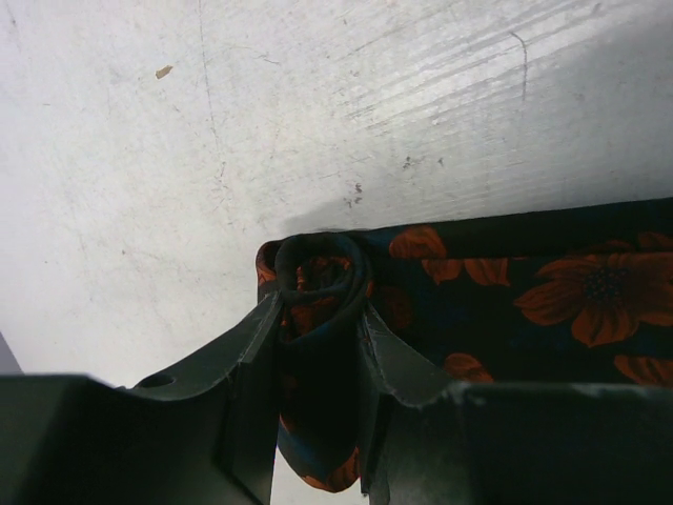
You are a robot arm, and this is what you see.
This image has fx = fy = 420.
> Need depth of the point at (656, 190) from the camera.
About 116 mm.
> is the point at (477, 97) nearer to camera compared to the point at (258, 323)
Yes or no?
No.
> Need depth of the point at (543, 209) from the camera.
About 133 mm.
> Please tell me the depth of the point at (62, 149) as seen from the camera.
About 260 mm.
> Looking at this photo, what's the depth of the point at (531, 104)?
About 124 mm.
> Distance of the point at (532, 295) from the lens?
About 131 mm.
